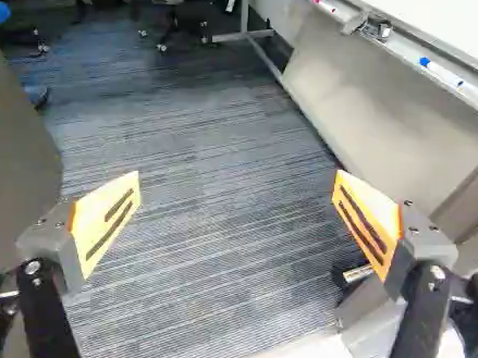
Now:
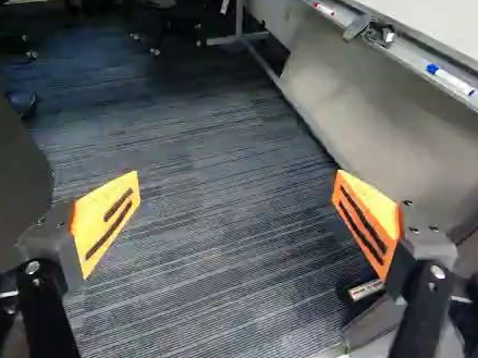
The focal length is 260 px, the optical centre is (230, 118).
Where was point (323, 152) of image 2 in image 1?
[324, 146]
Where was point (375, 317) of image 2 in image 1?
[364, 297]
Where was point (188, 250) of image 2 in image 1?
[191, 234]
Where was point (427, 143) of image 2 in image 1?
[422, 135]
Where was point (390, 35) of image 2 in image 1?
[387, 30]
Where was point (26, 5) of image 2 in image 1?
[38, 1]
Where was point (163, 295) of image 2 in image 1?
[166, 274]
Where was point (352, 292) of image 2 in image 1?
[345, 275]
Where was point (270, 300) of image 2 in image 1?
[268, 282]
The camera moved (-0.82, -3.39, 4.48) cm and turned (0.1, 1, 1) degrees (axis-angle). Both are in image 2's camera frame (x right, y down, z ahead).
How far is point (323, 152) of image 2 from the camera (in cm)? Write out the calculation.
Match in image 1: (324, 146)
Lens distortion: small
Without the rotation = (324, 146) rotated by (-0.1, -1, -1) degrees = (319, 145)
Shift in y = 145 − 152 = -7 px, too small to triangulate
Depth ≈ 131.9 cm
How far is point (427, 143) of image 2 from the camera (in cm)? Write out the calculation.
Match in image 1: (422, 135)
Lens distortion: small
Without the rotation = (422, 135) rotated by (-0.1, -1, -1) degrees = (415, 132)
Shift in x = 415 − 427 = -12 px
Pixels from centre = 415 − 230 = 185 px
Depth = (focal length × move right − pixels from centre × move ahead) ÷ shift = (260 × (-0.82) − 185 × 4.48) ÷ (-12) = (-213.2 − 828.8) ÷ (-12) = -1042 ÷ (-12) = 86.8 cm
